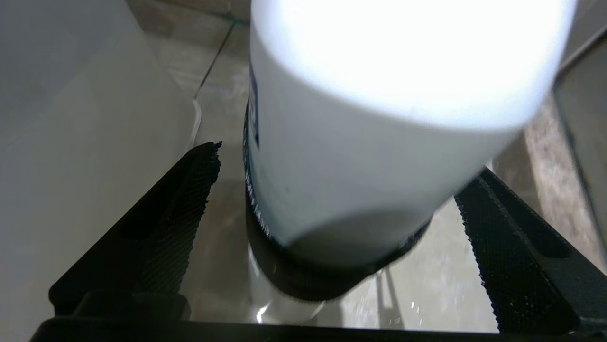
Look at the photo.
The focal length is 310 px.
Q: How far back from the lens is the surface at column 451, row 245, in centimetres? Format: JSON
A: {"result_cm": 24.5}
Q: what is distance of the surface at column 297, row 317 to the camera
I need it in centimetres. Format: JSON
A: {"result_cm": 20.6}
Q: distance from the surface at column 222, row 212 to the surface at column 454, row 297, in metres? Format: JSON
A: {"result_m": 0.184}
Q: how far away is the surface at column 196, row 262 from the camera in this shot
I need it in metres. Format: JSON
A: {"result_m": 0.210}
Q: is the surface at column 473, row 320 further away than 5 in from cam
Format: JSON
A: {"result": true}
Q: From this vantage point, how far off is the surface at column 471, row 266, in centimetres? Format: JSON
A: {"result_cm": 23.9}
